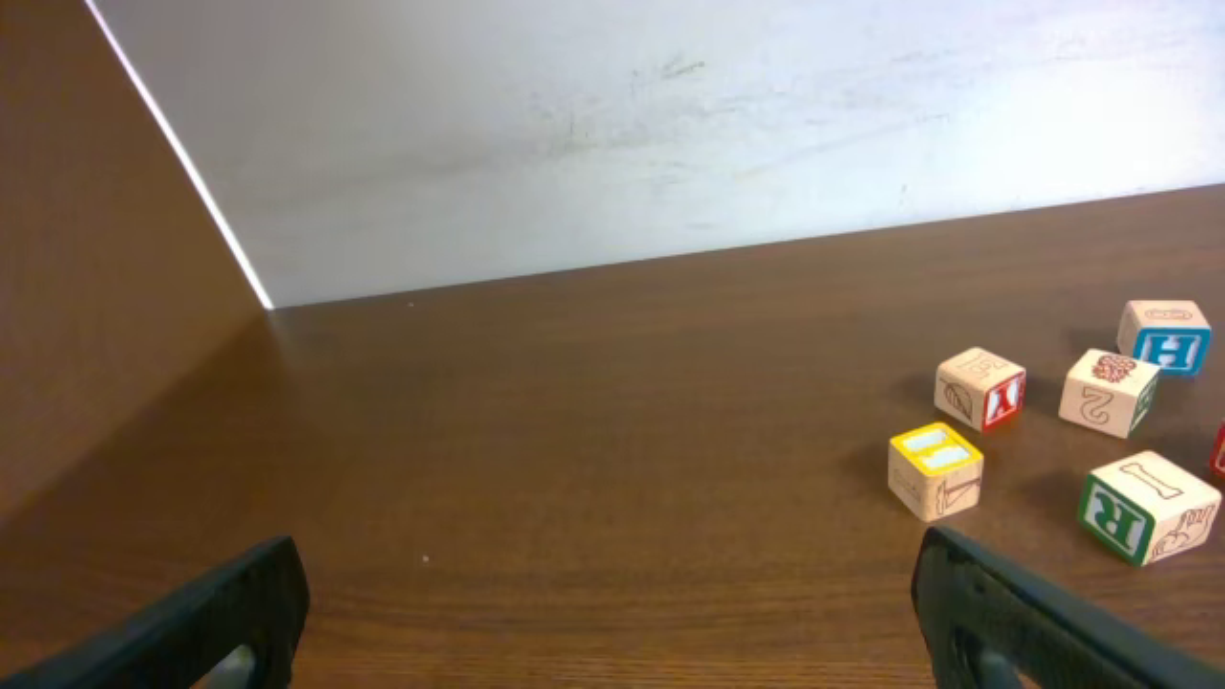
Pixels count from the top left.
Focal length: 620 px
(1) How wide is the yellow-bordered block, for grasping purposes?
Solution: 1.7 in
